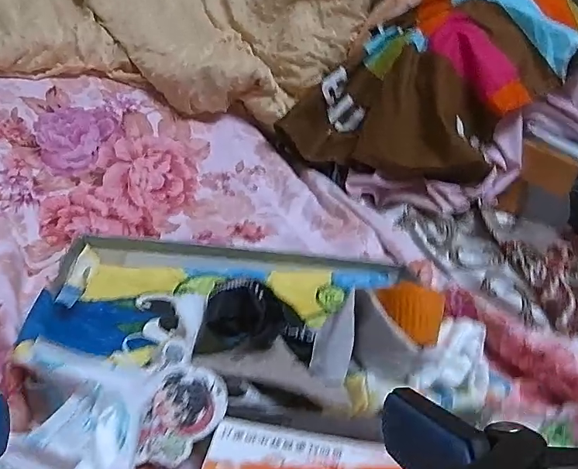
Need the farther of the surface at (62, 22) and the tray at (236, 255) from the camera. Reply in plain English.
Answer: The farther one is the surface at (62, 22).
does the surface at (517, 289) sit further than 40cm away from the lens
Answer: Yes.
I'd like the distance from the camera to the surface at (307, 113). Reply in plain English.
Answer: It's about 86cm away.
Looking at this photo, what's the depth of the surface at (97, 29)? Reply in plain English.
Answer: I'd say 84cm.
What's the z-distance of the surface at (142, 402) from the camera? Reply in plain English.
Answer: 30cm.
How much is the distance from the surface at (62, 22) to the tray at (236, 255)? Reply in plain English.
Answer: It comes to 50cm.
